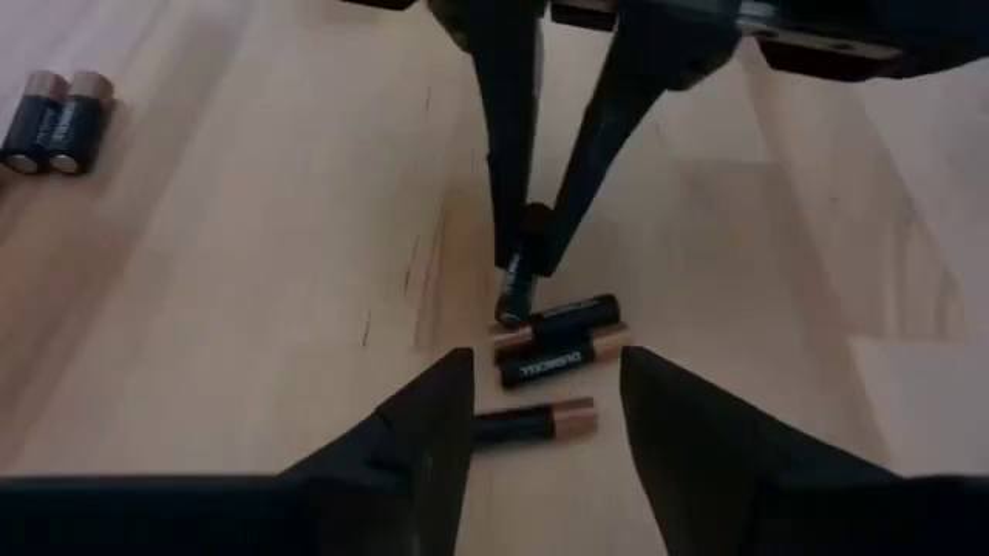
Along the approach direction, how far must the gripper still advance to reach the dark battery at (78, 136)?
A) 1.6 centimetres
B) 5.6 centimetres
C) 10.5 centimetres
D) 2.9 centimetres

C

How far do the fingertips need to slide left or right to match up with the dark battery at (78, 136)?
A) right 17.5 centimetres
B) left 17.5 centimetres

B

